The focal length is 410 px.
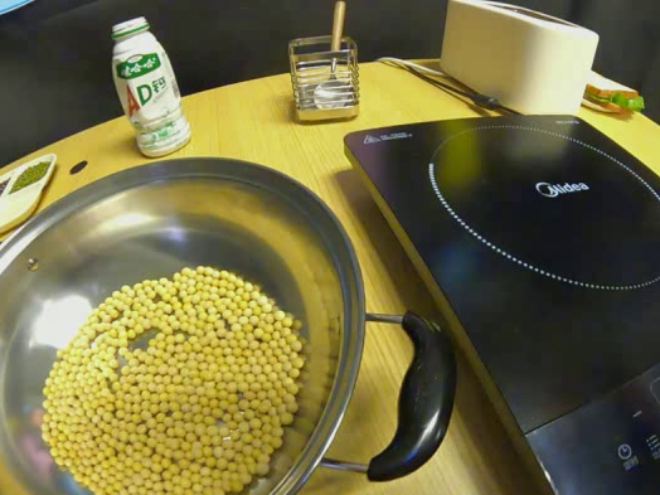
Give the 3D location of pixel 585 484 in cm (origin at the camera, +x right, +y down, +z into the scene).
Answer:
(10.9, 10.9, 11.7)

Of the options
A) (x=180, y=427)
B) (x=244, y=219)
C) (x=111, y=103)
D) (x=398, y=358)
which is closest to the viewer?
(x=180, y=427)

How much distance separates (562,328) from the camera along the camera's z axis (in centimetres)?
17.7

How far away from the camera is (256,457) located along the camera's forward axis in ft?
0.574

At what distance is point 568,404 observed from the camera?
14.7 centimetres

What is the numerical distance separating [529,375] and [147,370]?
8.54 inches

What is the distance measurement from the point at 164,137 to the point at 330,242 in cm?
32.9

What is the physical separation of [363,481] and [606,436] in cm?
12.4

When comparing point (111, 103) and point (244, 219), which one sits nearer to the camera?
point (244, 219)

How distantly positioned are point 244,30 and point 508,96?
0.463m

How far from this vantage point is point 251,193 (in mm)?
258

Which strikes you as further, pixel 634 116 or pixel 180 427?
pixel 634 116

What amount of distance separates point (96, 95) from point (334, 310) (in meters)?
0.673

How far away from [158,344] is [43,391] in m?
0.098

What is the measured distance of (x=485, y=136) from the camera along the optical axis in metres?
0.315

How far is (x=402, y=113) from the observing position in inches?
18.27

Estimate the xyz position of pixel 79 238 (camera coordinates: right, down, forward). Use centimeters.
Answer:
(-18.7, -1.7, 26.2)

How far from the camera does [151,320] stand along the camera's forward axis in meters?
0.250

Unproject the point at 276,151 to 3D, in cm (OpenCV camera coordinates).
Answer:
(-5.8, -11.8, 42.1)

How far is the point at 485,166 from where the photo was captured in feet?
0.926

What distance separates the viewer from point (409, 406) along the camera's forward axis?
0.133 m

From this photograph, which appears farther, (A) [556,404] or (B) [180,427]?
(B) [180,427]

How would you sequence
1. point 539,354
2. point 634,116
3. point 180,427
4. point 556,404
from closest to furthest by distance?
point 556,404 → point 539,354 → point 180,427 → point 634,116
